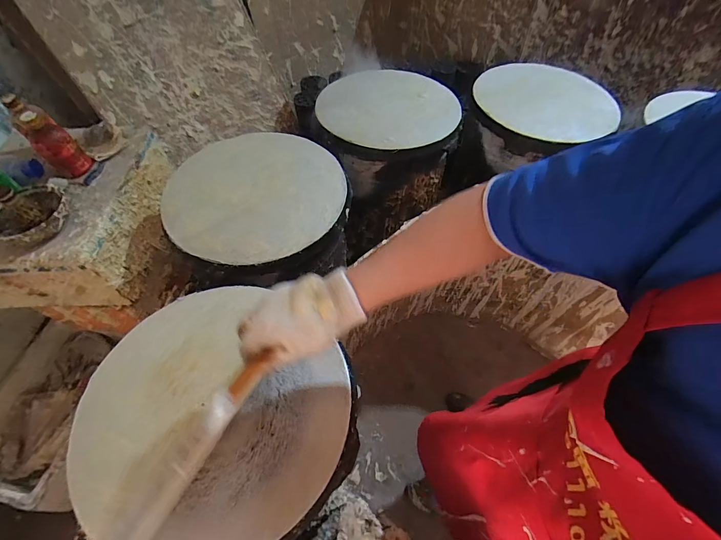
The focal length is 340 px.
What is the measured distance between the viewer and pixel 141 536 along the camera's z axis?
0.405 m

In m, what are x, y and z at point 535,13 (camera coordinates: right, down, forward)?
(0.704, -1.033, 1.385)

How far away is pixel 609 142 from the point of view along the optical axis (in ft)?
0.903

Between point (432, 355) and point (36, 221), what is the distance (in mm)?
1280

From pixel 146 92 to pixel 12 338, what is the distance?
0.960 m

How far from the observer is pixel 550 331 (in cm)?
134.6

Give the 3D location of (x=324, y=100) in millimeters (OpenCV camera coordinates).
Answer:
(-98, -461, 934)

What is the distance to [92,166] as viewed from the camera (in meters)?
0.813

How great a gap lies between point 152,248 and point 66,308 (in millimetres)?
248

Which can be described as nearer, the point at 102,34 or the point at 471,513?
the point at 471,513

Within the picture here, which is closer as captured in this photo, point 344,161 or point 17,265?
point 17,265

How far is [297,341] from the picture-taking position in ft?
1.162

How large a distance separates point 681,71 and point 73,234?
1862 millimetres

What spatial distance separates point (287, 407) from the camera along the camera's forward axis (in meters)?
0.497

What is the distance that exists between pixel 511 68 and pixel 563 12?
0.645 m

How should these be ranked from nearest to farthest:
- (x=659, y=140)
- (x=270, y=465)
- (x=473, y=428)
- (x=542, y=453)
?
(x=659, y=140), (x=542, y=453), (x=270, y=465), (x=473, y=428)

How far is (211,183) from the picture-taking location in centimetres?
73.2

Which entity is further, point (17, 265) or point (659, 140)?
point (17, 265)

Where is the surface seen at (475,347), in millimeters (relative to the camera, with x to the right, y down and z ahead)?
(484, 328, 1443)

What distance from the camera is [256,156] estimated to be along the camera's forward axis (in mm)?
783

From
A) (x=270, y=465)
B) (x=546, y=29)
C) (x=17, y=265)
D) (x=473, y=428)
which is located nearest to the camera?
(x=270, y=465)

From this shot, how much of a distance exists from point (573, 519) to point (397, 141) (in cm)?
77.6

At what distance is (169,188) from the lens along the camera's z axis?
2.374 feet
